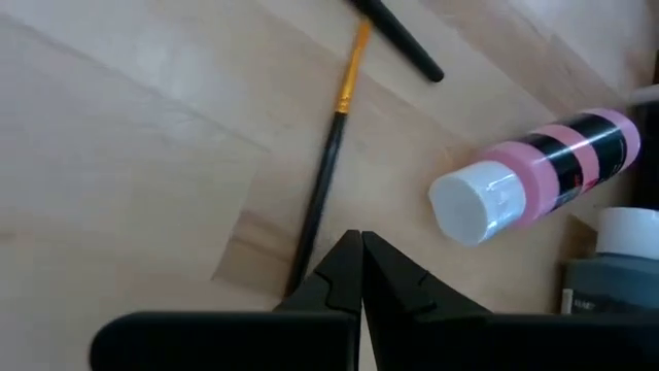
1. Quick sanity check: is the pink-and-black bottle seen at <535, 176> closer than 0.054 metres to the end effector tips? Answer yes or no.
No.
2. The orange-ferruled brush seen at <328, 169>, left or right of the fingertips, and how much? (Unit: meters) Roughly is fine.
left 0.01
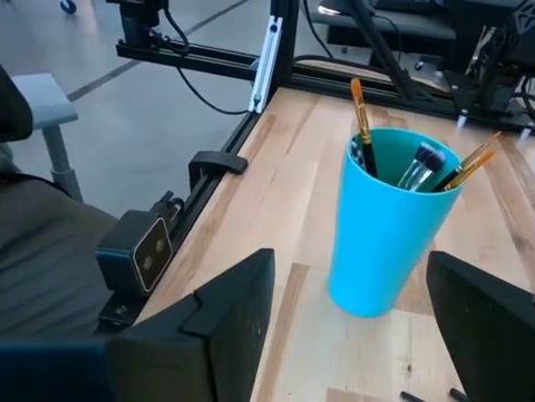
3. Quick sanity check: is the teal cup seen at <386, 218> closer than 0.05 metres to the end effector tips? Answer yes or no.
No.
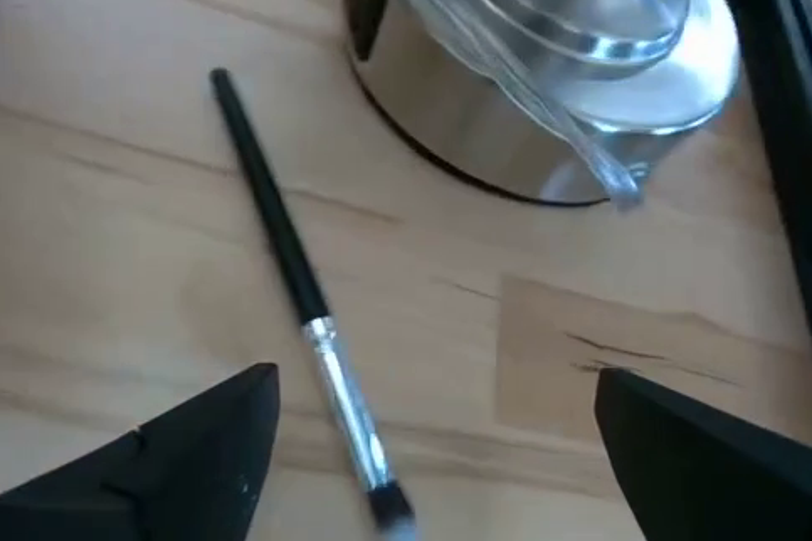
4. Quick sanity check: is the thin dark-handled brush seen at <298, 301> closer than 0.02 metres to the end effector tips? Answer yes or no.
No.
